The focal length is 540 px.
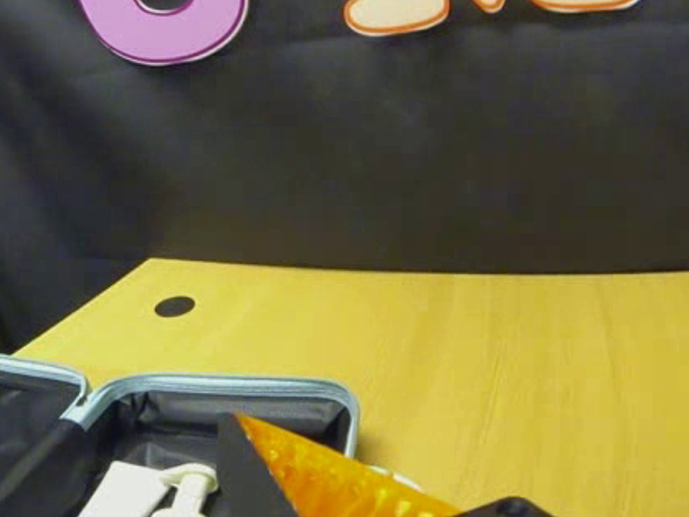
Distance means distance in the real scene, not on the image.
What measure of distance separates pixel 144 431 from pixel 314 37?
51.7 cm

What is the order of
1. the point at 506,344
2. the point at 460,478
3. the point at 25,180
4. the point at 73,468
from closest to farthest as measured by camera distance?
the point at 73,468 < the point at 460,478 < the point at 506,344 < the point at 25,180

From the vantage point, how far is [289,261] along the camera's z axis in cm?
75.0

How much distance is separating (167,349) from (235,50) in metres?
0.43

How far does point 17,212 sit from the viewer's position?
2.444ft

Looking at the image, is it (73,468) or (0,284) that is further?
(0,284)

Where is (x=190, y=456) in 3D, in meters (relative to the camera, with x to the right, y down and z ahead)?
(-0.115, 0.195, 0.416)

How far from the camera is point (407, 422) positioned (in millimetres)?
481

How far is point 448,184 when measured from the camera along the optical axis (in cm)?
64.0

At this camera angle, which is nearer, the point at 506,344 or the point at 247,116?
the point at 506,344

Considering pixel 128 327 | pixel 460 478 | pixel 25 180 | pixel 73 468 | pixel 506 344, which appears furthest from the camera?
pixel 25 180

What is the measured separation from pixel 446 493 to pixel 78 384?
1.135 ft

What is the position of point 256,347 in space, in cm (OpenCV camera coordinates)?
(-9.7, 11.6, 60.3)

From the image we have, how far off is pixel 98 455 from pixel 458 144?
0.53m

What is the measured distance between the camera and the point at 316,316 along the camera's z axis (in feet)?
2.15

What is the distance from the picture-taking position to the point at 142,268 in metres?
0.80

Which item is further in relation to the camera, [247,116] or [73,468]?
[247,116]

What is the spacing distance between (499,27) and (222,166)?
1.375ft

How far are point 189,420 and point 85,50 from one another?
22.99 inches

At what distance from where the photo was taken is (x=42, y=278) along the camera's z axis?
0.82 meters

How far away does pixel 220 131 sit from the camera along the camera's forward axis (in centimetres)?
66.7

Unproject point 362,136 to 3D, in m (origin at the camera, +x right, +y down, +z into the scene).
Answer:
(0.028, -0.162, 0.634)

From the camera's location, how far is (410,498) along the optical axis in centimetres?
11.5
